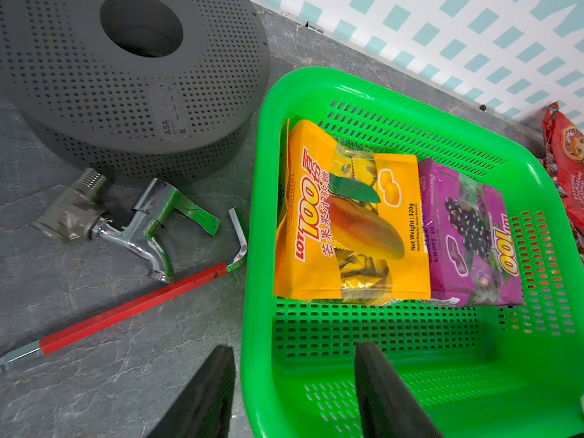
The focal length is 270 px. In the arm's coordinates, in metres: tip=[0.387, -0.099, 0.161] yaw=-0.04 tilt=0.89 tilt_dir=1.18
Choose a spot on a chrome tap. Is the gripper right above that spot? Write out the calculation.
Chrome tap: pixel (140, 233)
Where the gripper would land: (250, 346)
Error right in the picture ≈ -0.071 m
Error up in the picture ≈ 0.070 m
Picture right, in the arm's axes = (cos(yaw), sin(yaw)) = (cos(-0.04), sin(-0.04)) = (0.999, -0.040)
Picture up, in the arm's axes = (-sin(yaw), cos(yaw)) = (0.040, 0.999)
Move = error right · picture right + error up · picture up = -0.071 · (0.999, -0.040) + 0.070 · (0.040, 0.999) = (-0.068, 0.073) m
New position = tip + move = (0.387, -0.099) + (-0.068, 0.073) = (0.319, -0.026) m
Length of the move = √((-0.068)² + 0.073²) = 0.100 m
Lined up (within 0.02 m)? 0.100 ≥ 0.02, so no
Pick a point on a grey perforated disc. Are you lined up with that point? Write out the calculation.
Grey perforated disc: pixel (104, 63)
Where the gripper would land: (250, 346)
Error right in the picture ≈ -0.106 m
Error up in the picture ≈ 0.167 m
Picture right, in the arm's axes = (cos(yaw), sin(yaw)) = (cos(-0.04), sin(-0.04)) = (0.999, -0.040)
Picture up, in the arm's axes = (-sin(yaw), cos(yaw)) = (0.040, 0.999)
Move = error right · picture right + error up · picture up = -0.106 · (0.999, -0.040) + 0.167 · (0.040, 0.999) = (-0.099, 0.171) m
New position = tip + move = (0.387, -0.099) + (-0.099, 0.171) = (0.288, 0.072) m
Length of the move = √((-0.099)² + 0.171²) = 0.198 m
Lined up (within 0.02 m)? 0.198 ≥ 0.02, so no
